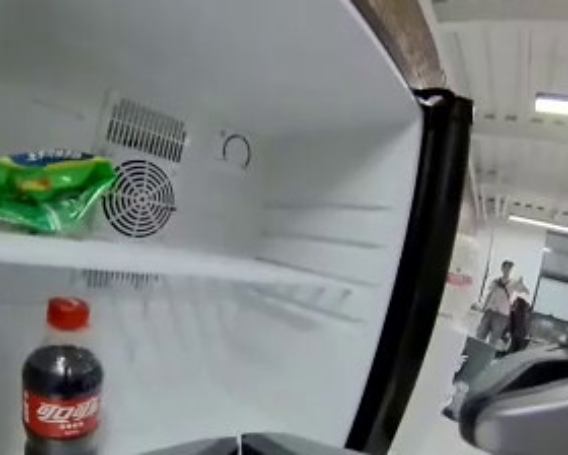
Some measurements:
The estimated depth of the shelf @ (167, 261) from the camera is 15.8 cm.
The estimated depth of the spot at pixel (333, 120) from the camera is 36.0 cm.
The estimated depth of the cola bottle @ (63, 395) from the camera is 14.8 cm.
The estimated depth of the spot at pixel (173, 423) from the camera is 33.6 cm.
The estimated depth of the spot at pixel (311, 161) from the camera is 38.9 cm.
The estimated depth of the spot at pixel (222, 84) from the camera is 31.4 cm.
